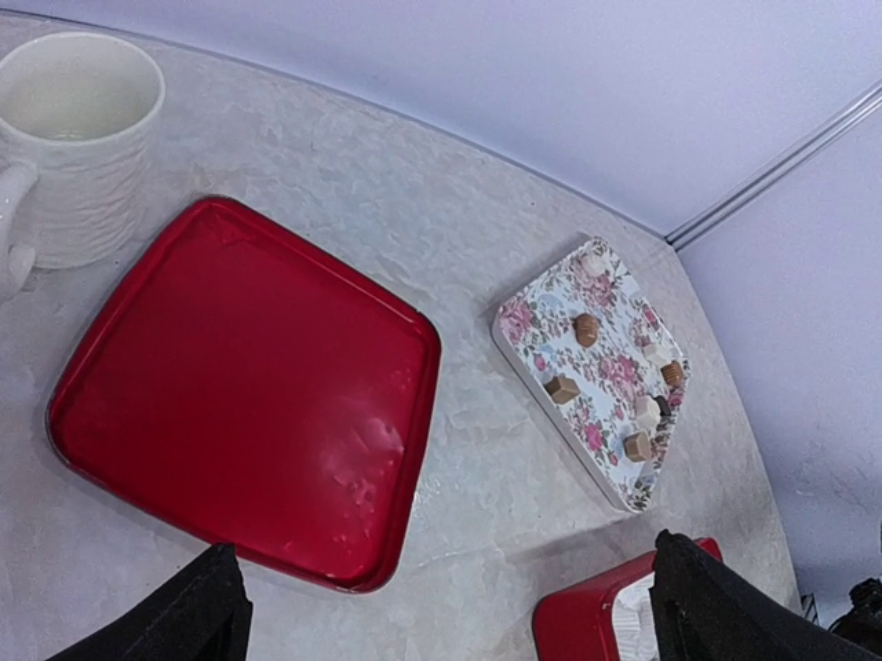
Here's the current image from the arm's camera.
**I want to add a text label beside the white ribbed mug on its side away from the gripper. Should it go to the left or right of the white ribbed mug?
[A] left
[B] right**
A

**Hit the white ribbed mug sideways toward the nearest side edge of the frame. Which way is that, right or left?
[A] right
[B] left**
B

**If the image is revealed gradually from the bottom up, which of the red lid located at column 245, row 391 or the white ribbed mug appears first?
[A] the white ribbed mug
[B] the red lid**
B

**Sweeping upward from the bottom border of the picture, would the white ribbed mug be reached after the red lid?
[A] no
[B] yes**
B

